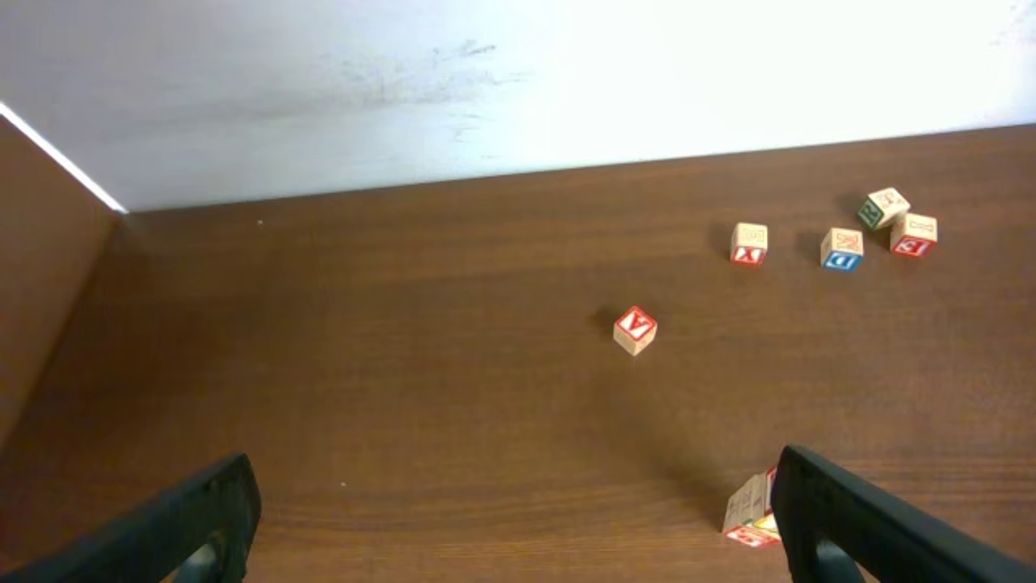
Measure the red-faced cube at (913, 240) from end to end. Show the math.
Actual size ≈ 4.1 cm
Opposite edges: (911, 256), (917, 216)
Size in pixels = √((917 − 911)² + (256 − 216)²) = 40 px
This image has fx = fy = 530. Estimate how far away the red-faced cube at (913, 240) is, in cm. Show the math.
Distance = focal length × actual size / size in pixels = 530 × 4.1 / 40 = 54.3 cm
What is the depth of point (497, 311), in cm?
56.7
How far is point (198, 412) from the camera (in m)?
0.536
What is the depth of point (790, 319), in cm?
52.7
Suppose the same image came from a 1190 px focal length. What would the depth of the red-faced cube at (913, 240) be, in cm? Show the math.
Distance = focal length × actual size / size in pixels = 1190 × 4.1 / 40 = 122.0 cm
